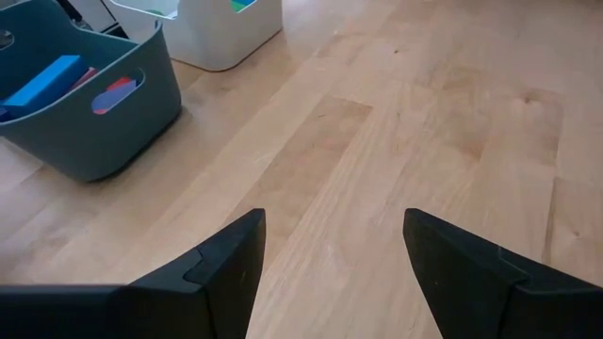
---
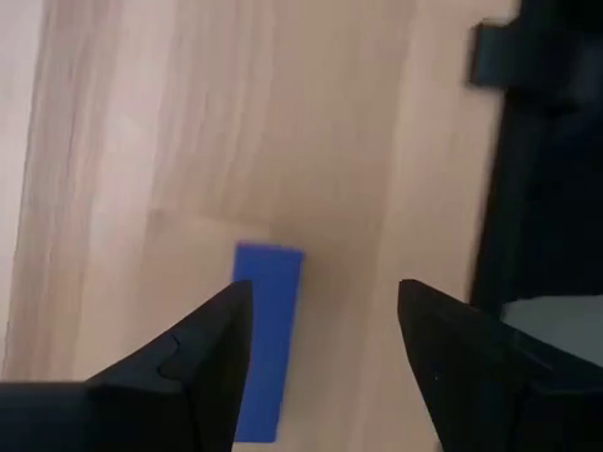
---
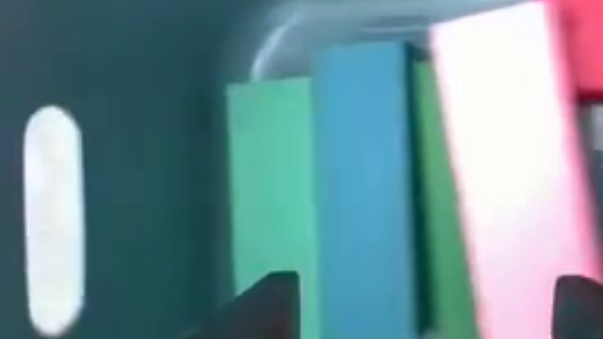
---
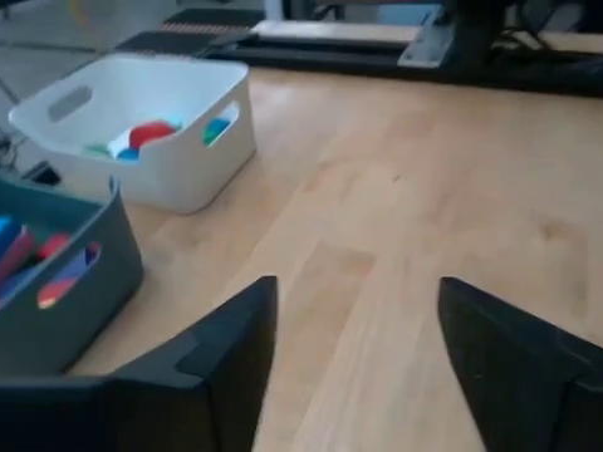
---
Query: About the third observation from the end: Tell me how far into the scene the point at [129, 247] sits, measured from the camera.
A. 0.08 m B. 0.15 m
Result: B. 0.15 m
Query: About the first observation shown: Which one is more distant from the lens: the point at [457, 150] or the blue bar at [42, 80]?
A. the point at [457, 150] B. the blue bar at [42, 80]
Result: B. the blue bar at [42, 80]
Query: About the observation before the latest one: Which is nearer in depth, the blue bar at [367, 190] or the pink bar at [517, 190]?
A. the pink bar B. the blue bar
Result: A. the pink bar
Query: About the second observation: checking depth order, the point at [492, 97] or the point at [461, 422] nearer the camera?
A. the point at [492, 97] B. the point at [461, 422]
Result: B. the point at [461, 422]
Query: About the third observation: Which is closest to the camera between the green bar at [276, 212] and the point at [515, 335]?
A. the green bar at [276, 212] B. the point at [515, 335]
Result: B. the point at [515, 335]
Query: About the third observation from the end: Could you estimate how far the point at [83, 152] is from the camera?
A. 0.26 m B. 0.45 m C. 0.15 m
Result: C. 0.15 m
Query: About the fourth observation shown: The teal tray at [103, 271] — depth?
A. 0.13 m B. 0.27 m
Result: B. 0.27 m
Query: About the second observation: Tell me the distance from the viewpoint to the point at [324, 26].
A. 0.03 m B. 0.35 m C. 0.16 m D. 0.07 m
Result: C. 0.16 m
